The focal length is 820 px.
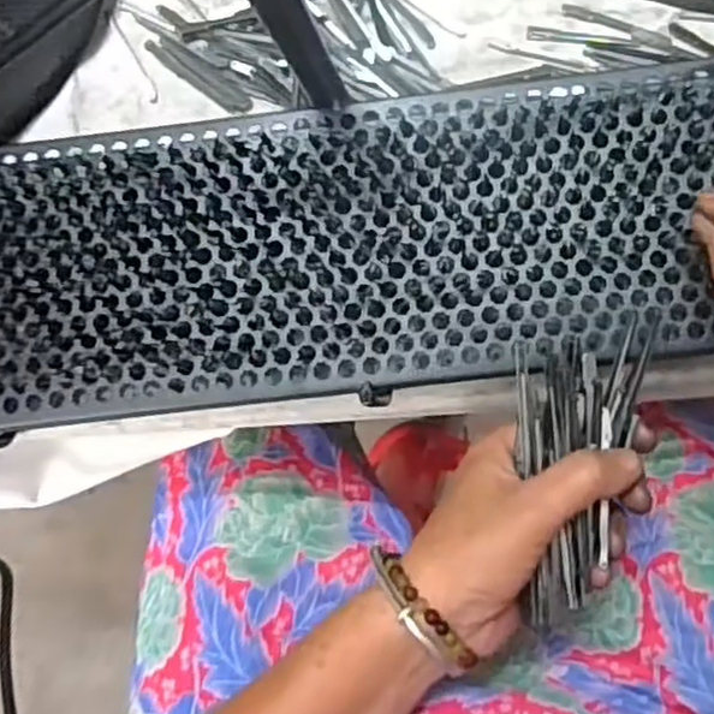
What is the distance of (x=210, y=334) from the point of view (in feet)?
1.314

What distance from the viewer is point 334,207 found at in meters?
0.398

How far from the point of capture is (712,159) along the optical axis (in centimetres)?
36.7

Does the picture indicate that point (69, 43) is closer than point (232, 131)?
No

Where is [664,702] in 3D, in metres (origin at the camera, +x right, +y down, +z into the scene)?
(0.167, 0.183, 0.453)

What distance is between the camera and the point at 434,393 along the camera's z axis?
17.79 inches

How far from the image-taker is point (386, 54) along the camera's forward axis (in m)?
0.462

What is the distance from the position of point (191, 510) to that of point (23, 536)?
66.4 cm

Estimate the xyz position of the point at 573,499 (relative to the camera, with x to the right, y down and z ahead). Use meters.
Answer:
(0.090, 0.057, 0.338)

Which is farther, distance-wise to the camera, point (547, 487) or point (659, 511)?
point (659, 511)

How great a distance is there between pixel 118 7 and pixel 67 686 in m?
0.935

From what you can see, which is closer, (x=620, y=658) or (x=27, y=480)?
(x=620, y=658)

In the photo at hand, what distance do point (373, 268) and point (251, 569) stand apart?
210mm

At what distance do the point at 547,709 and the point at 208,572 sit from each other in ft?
0.709

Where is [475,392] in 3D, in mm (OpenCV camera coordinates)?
(67, 18, 455)

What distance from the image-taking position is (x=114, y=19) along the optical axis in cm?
49.5

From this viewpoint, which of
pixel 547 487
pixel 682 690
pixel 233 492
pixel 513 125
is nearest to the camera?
pixel 547 487

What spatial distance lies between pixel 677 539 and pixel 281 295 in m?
0.273

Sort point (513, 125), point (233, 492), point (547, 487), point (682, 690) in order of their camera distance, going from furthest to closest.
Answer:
point (233, 492), point (682, 690), point (513, 125), point (547, 487)

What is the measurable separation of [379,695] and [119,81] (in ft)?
1.203

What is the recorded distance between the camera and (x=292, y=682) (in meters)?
0.347

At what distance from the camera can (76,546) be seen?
114.5 centimetres

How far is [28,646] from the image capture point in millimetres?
1138
